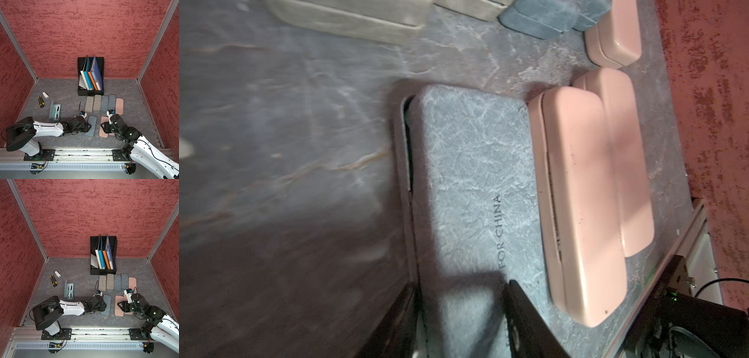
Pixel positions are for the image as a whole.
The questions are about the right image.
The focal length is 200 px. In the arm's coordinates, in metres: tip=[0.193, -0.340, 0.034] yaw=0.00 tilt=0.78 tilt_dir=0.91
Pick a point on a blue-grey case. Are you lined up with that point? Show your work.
Blue-grey case: at (472, 170)
Spot straight below the gripper: (461, 291)
Offset right in the picture ≈ -0.001 m
Offset up in the picture ≈ 0.052 m
Picture right, in the arm's axes = (cos(yaw), sin(yaw)) = (cos(0.00), sin(0.00)) = (1.000, 0.000)
Picture up, in the arm's axes = (-sin(yaw), cos(yaw)) = (0.000, 1.000)
Move = offset right × picture right + offset up × picture up = -0.001 × (1.000, 0.000) + 0.052 × (0.000, 1.000) = (-0.001, 0.052) m
Goal = tip + move = (0.193, -0.340) + (-0.001, 0.052) = (0.192, -0.288) m
Distance to move = √((-0.001)² + 0.052²) = 0.052 m
Lined up (within 0.02 m)? 0.052 ≥ 0.02, so no
